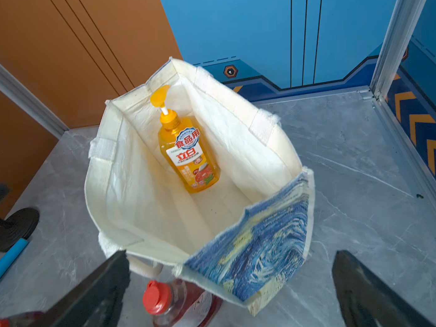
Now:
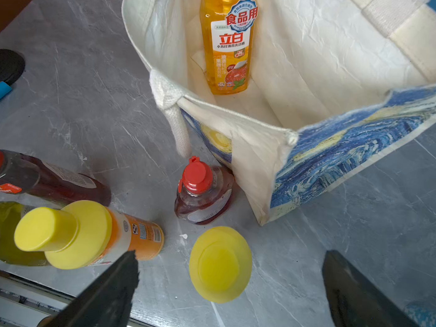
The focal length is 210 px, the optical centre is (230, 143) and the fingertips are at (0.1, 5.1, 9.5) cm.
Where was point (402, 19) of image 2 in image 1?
[269, 134]
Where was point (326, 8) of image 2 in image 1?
[232, 128]
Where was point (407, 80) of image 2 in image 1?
[285, 175]
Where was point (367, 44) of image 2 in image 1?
[259, 151]
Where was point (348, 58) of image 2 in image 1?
[253, 162]
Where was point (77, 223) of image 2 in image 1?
out of view
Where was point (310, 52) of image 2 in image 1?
[235, 157]
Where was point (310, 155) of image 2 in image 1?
[236, 254]
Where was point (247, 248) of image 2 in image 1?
out of view
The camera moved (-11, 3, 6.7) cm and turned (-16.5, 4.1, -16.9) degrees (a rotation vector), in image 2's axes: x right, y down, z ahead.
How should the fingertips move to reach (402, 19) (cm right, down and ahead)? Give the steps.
Same point in image 1: (269, 134)
Lens distortion: small
Without the rotation = (269, 134) rotated by (16.5, -4.1, 16.9) degrees = (265, 83)
Parallax in x = 265 − 402 = -137 px
Pixels from centre = 265 − 230 = 35 px
Depth = (focal length × move right − pixels from centre × move ahead) / parallax = (210 × (-11) − 35 × 6.7) / (-137) = (-2310 − 234.5) / (-137) = -2544.5 / (-137) = 18.6 cm
Right of the camera ≈ 15.4 cm
Down from the camera ≈ -10.3 cm
Offset = (right, down, depth) − fingertips = (15.4, -10.3, 18.6) − (0.1, 5.1, 9.5) = (15.3, -15.4, 9.1) cm
Is that point where the fingertips would close? no
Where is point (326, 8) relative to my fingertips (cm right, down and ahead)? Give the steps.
Same point in image 1: (232, 128)
Lens distortion: small
Without the rotation = (232, 128) rotated by (16.5, -4.1, 16.9) degrees = (231, 64)
Parallax in x = 231 − 326 = -95 px
Pixels from centre = 231 − 230 = 1 px
Depth = (focal length × move right − pixels from centre × move ahead) / parallax = (210 × (-11) − 1 × 6.7) / (-95) = (-2310 − 6.7) / (-95) = -2316.7 / (-95) = 24.4 cm
Right of the camera ≈ 11.1 cm
Down from the camera ≈ -14.7 cm
Offset = (right, down, depth) − fingertips = (11.1, -14.7, 24.4) − (0.1, 5.1, 9.5) = (11.0, -19.8, 14.9) cm
Is that point where the fingertips would close? no
